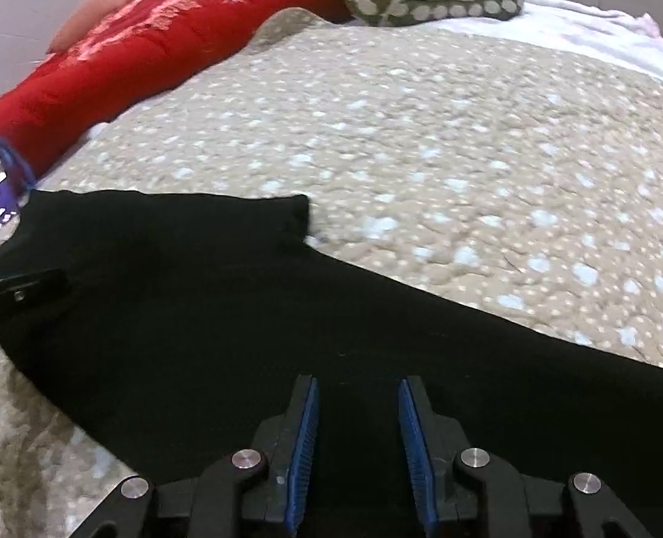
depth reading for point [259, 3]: 50.6 cm
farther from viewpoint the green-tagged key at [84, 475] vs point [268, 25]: Not in this picture
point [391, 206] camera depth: 21.0 cm
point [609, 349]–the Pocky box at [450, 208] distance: Pocky box not visible
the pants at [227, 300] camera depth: 15.7 cm
